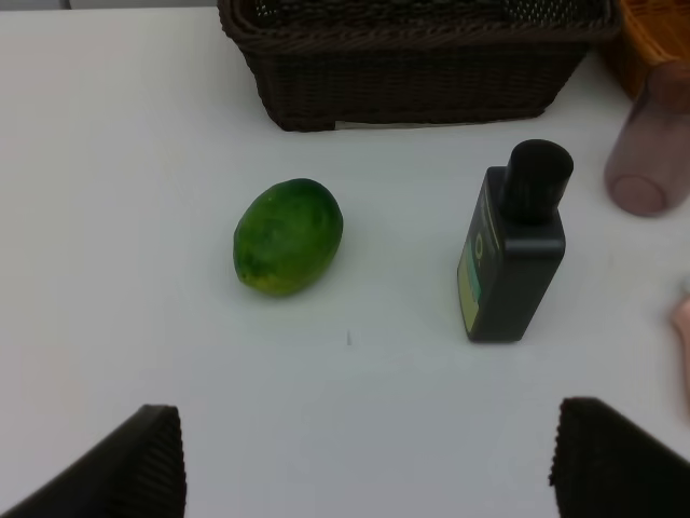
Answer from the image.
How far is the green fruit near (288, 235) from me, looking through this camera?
around 15.4 inches

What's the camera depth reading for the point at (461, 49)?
around 18.2 inches

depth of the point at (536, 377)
around 16.5 inches

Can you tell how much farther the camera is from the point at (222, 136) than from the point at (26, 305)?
around 4.0 inches

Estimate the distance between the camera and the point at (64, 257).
around 17.7 inches

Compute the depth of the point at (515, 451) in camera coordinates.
around 15.4 inches

